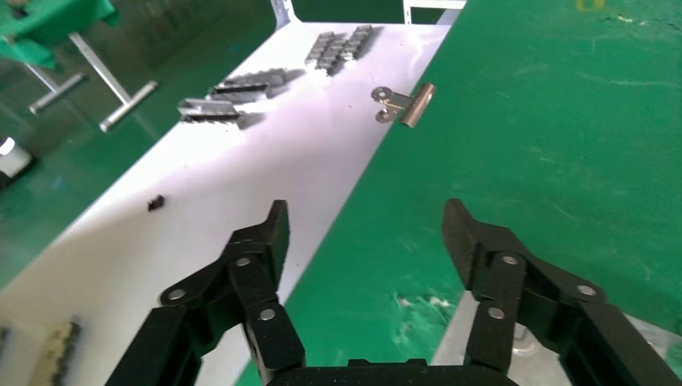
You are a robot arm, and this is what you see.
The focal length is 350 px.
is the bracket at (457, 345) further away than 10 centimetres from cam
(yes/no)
yes
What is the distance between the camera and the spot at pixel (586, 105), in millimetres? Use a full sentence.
The z-distance from the camera to the spot at pixel (586, 105) is 344 millimetres.
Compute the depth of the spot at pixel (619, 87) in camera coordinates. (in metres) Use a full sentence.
The estimated depth of the spot at pixel (619, 87) from the camera is 0.35 metres.
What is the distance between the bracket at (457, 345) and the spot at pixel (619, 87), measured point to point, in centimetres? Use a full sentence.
Measured in 3D, the distance from the bracket at (457, 345) to the spot at pixel (619, 87) is 32 centimetres.
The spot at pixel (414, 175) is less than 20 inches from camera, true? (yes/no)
yes
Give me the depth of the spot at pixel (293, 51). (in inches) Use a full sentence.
From the lens, the spot at pixel (293, 51) is about 30 inches away.
